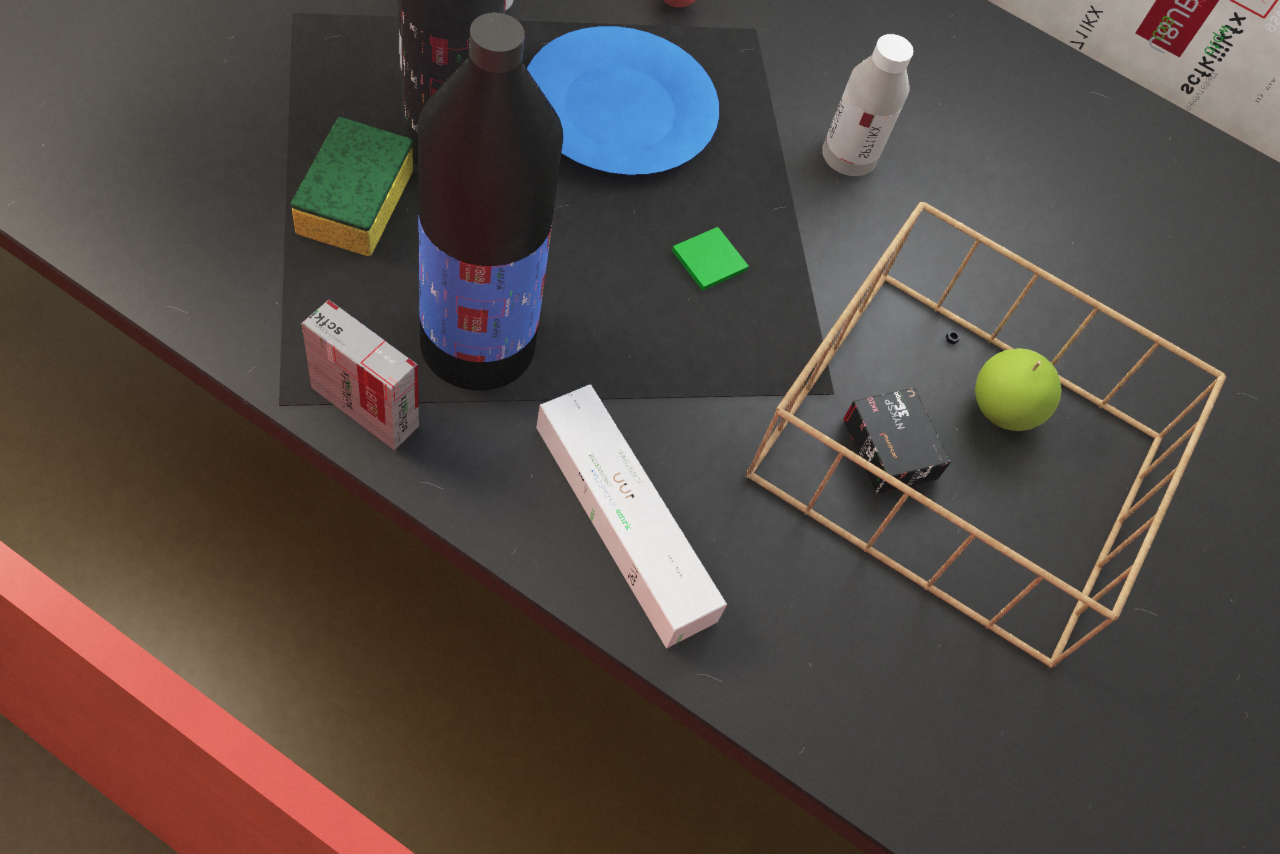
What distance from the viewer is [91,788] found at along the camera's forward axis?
1.47 meters

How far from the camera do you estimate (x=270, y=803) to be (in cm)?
60.2

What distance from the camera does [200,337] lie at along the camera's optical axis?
0.93 meters

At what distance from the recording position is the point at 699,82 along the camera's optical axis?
1109mm

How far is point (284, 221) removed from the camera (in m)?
0.99

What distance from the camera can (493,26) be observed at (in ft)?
2.27

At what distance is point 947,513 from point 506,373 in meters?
0.33

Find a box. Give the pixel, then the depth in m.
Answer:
(362, 374), 0.840 m

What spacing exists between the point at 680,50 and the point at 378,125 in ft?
0.92

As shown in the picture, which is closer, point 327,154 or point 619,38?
point 327,154

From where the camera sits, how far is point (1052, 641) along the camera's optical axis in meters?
0.90

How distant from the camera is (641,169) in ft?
3.44

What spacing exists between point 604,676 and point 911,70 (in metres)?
0.86

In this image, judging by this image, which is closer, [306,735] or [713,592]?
[713,592]

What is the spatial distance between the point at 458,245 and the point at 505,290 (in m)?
0.06

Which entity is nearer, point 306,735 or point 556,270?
point 556,270

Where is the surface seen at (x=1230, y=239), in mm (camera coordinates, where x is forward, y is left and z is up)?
(1130, -534, 170)

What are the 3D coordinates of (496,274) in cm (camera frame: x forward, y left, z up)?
(81.2, 9.3, 9.9)
